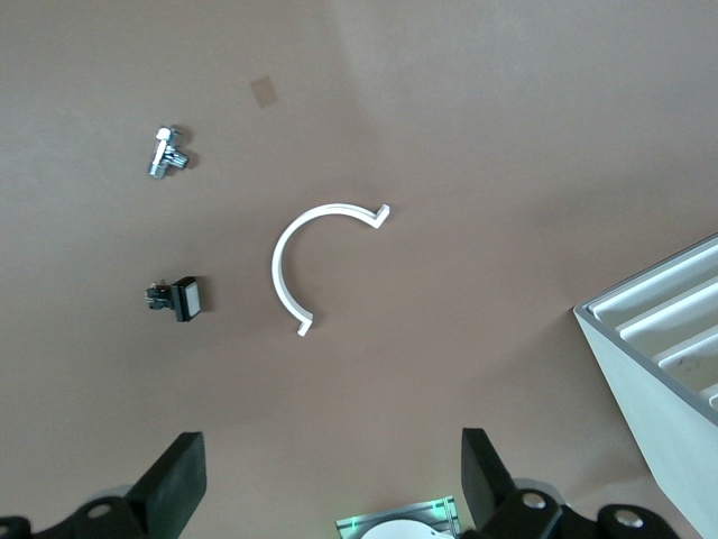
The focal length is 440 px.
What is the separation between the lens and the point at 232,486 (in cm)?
66.0

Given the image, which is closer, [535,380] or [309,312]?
[309,312]

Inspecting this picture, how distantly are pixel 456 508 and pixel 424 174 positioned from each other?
52.5 centimetres

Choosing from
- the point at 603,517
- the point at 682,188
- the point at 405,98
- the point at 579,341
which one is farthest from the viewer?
the point at 579,341

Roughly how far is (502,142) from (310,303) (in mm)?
310

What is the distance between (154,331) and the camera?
1.894 ft

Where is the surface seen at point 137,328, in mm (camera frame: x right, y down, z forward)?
(-299, 72, 574)

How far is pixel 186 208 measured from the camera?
1.729 feet

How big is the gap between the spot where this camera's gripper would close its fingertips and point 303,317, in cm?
39.5

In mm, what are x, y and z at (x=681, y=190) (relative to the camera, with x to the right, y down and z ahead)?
(399, -105, 539)

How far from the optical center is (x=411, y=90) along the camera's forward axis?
1.614 feet

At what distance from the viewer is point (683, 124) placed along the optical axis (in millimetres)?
513

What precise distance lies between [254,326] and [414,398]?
9.75 inches

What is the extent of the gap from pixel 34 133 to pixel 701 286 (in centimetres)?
78.4

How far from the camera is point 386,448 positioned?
647 mm

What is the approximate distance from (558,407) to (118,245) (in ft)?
2.111

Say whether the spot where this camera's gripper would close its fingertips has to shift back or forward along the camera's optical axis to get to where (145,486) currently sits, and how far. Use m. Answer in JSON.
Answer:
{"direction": "back", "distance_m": 0.049}

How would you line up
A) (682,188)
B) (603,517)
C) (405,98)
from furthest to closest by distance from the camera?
(682,188)
(405,98)
(603,517)

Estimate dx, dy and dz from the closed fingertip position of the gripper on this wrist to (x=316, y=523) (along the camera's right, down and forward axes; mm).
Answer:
(-62, 336, 525)

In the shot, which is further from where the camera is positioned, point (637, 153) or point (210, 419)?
point (210, 419)

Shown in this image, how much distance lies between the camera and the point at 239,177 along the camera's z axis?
1.698 ft

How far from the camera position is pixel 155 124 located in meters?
0.494

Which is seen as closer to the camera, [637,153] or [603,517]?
[603,517]

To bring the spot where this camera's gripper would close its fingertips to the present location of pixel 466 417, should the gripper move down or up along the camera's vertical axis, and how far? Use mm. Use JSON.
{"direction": "down", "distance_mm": 147}

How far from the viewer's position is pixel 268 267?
0.554 metres

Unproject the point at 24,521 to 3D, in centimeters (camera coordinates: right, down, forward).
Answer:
(-7.8, 5.7, 9.9)

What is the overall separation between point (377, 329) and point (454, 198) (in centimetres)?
19.9
